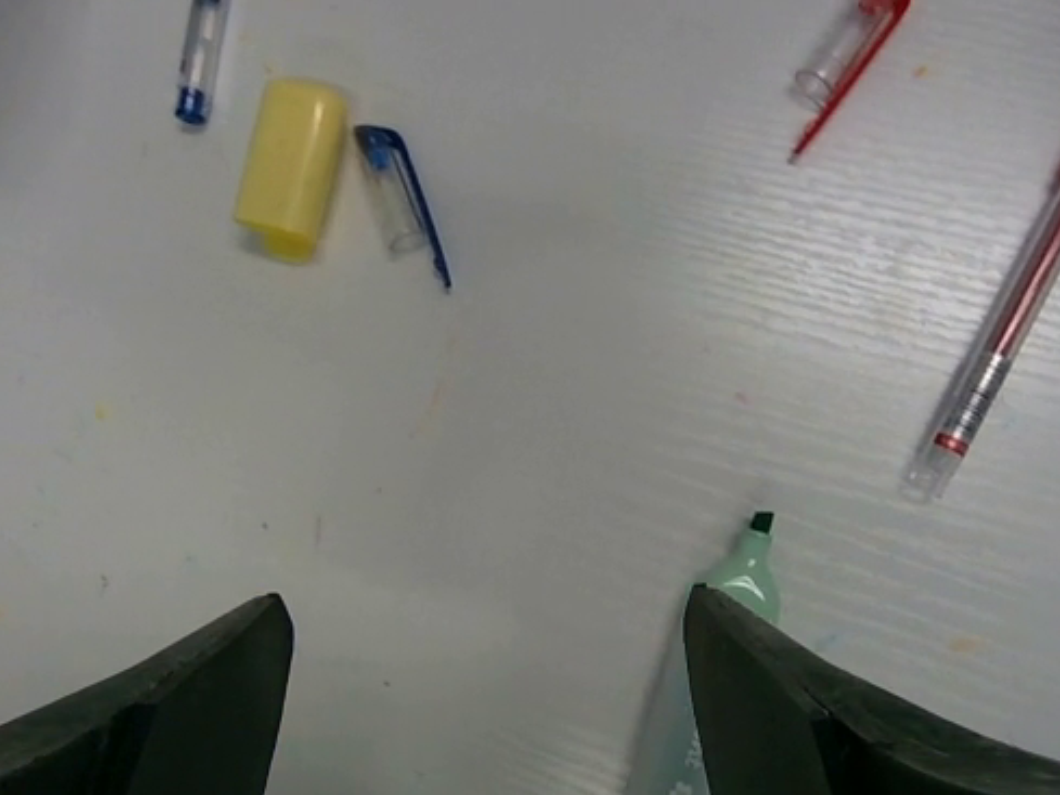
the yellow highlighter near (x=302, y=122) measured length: 46 mm
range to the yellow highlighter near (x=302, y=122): 224 mm
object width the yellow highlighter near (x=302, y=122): 24 mm
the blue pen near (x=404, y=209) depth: 234 mm
